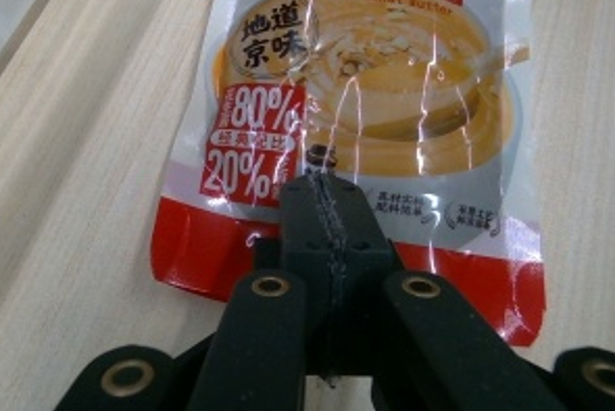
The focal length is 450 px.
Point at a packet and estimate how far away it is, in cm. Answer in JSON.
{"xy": [363, 80], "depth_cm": 10.7}
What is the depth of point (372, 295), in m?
0.074
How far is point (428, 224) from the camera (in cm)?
10.2
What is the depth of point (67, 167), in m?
0.116
